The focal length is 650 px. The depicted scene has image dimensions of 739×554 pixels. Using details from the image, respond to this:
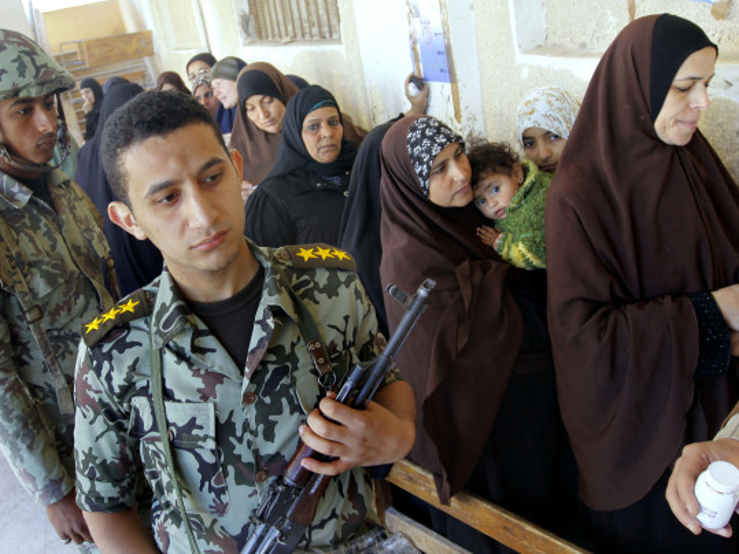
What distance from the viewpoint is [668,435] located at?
188 centimetres

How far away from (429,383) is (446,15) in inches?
79.9

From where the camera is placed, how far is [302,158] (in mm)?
3312

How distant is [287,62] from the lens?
6.21 metres

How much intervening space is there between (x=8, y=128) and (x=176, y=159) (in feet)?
3.60

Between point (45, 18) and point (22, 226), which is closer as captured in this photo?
point (22, 226)

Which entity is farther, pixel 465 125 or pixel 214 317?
pixel 465 125

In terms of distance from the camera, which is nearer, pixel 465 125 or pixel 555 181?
pixel 555 181

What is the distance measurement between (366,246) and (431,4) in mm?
1517

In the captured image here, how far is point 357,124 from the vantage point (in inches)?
198

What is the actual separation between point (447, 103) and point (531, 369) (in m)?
1.86

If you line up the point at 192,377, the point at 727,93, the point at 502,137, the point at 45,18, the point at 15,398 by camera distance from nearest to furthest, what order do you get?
the point at 192,377
the point at 15,398
the point at 727,93
the point at 502,137
the point at 45,18

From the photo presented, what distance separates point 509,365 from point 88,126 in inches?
216

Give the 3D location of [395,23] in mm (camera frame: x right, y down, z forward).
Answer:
(156, -1531, 3927)

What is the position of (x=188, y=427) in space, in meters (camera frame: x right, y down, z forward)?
(-0.35, 0.29, 1.23)

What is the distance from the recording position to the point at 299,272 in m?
1.38

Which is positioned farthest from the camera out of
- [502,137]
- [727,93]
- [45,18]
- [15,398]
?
[45,18]

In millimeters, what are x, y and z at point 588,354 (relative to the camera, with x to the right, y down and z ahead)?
(641, 227, 1924)

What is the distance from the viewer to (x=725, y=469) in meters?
1.08

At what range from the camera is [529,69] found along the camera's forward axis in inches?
116

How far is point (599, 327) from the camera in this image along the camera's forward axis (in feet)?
6.18

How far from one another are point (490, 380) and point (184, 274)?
4.11 feet

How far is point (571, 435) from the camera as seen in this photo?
2.10 meters
